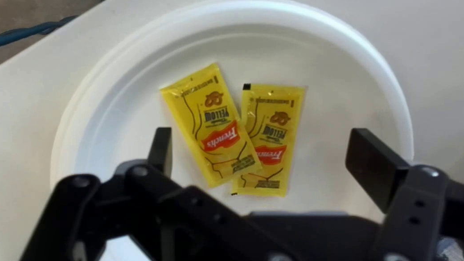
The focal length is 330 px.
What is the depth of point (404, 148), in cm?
21.9
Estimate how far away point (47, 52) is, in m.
0.185
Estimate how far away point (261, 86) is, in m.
0.203
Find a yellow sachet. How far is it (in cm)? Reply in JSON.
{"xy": [198, 99], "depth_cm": 19.7}
